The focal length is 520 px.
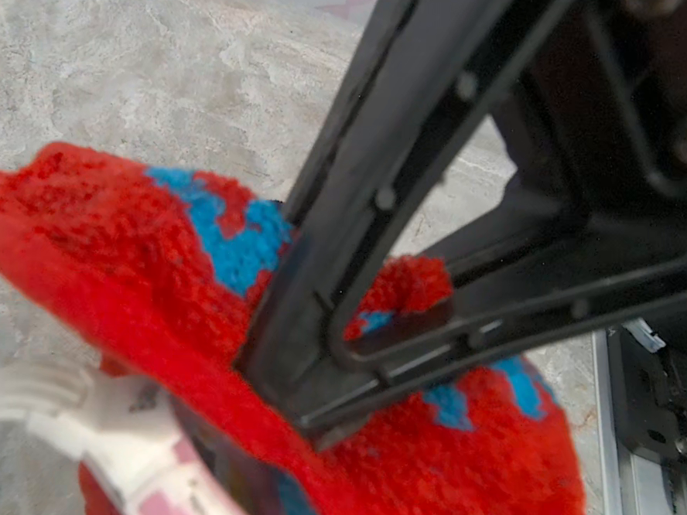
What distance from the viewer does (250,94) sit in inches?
16.99

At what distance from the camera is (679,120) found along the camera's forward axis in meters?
0.076

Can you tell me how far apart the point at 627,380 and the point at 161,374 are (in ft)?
1.160

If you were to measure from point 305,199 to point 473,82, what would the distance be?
0.027 meters

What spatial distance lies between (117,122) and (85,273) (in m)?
0.347

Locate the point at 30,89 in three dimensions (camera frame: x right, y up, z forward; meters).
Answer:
(-0.236, 0.118, 0.363)

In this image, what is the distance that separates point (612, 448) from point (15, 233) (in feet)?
1.143

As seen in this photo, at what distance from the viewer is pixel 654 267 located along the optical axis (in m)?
0.079

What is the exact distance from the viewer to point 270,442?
0.068 m

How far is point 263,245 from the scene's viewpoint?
0.073 meters

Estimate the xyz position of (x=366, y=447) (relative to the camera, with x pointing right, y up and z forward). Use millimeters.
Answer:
(3, -26, 76)

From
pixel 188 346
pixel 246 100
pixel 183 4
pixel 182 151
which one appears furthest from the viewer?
pixel 183 4

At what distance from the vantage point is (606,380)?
0.359 metres

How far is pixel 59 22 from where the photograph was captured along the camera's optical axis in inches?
16.47

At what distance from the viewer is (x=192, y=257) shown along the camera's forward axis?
0.224 ft

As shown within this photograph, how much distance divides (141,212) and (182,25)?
454mm

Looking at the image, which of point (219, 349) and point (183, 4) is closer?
point (219, 349)

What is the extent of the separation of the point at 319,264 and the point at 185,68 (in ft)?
1.345

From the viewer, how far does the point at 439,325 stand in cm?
7.8

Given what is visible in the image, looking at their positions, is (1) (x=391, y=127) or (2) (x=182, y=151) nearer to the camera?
(1) (x=391, y=127)

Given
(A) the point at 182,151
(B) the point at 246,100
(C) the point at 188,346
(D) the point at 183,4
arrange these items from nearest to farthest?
(C) the point at 188,346, (A) the point at 182,151, (B) the point at 246,100, (D) the point at 183,4

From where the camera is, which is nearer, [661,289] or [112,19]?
[661,289]

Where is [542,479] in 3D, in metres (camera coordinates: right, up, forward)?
(0.029, -0.031, 0.081)
